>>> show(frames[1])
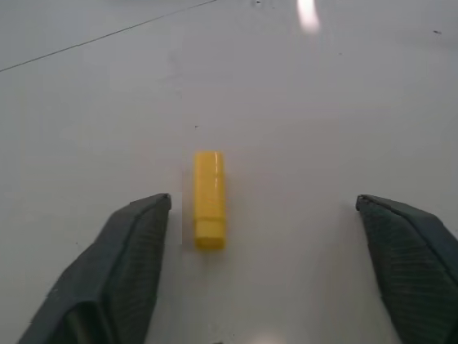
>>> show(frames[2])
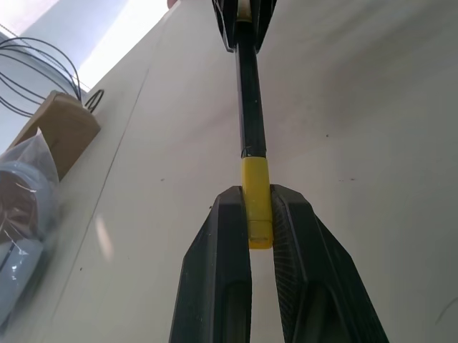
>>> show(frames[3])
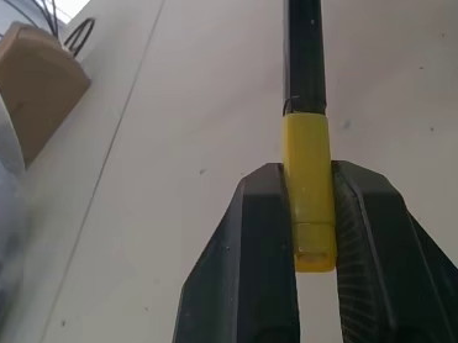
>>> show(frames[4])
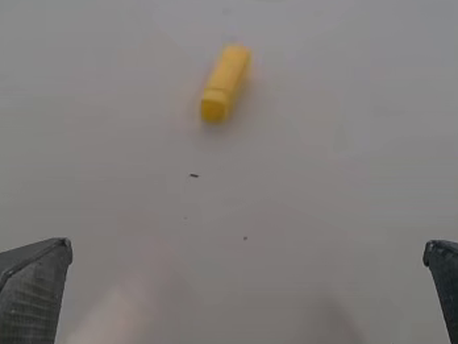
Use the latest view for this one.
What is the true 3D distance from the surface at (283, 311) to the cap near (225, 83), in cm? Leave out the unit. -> 7.8
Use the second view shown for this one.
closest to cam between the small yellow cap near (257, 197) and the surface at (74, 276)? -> small yellow cap near (257, 197)
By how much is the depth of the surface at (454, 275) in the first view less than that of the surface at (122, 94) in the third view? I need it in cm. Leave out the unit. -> 35.9
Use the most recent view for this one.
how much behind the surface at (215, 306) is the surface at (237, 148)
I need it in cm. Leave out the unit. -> 4.6
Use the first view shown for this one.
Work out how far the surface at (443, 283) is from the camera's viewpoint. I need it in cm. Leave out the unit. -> 6.1
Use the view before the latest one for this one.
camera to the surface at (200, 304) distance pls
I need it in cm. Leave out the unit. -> 6.6
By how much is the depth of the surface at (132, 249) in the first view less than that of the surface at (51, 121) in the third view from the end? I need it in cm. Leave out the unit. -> 38.5
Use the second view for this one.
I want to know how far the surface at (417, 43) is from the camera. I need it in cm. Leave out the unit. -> 13.8
